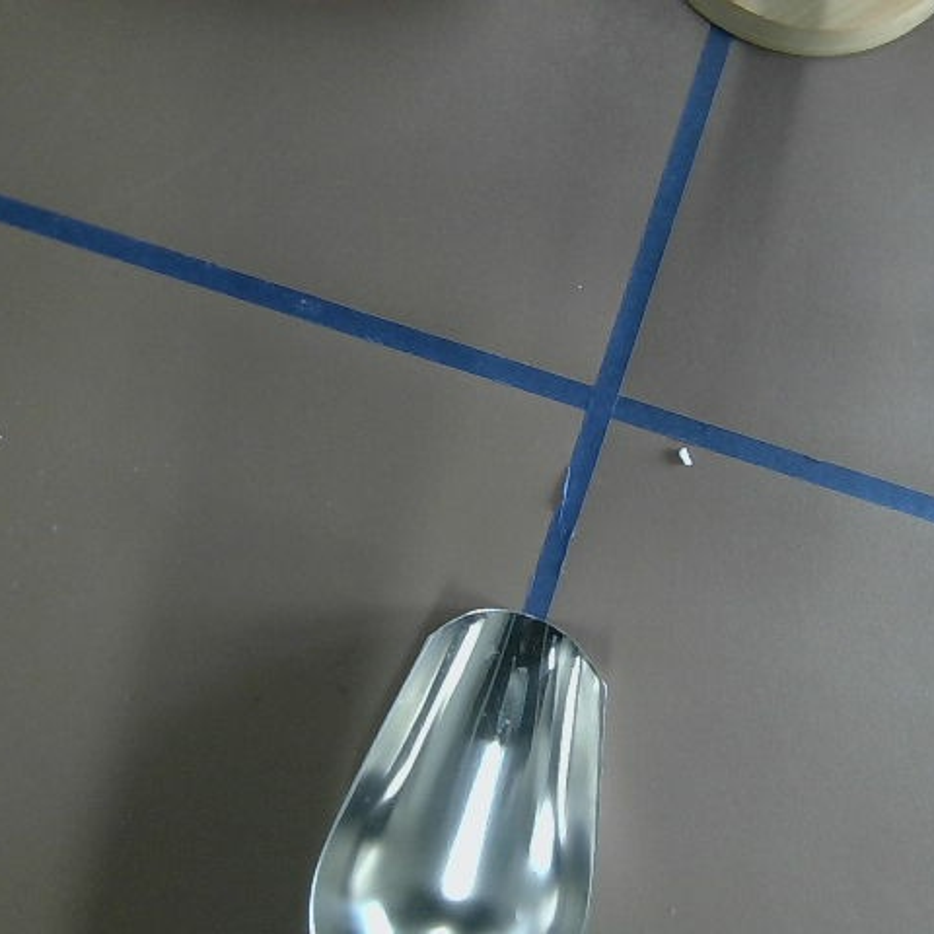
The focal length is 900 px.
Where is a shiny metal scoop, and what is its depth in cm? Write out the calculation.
Position in the image: (464, 831)
Edge pixels: (361, 768), (598, 783)
Size in pixels = sqrt((598 - 361)^2 + (783 - 768)^2) = 237 px
Actual size: about 8.8 cm
Depth = focal length * actual size / size in pixels = 900 * 8.8 / 237 = 33.4 cm
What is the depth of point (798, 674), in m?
0.361
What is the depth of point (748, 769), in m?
0.359
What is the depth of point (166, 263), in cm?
34.5
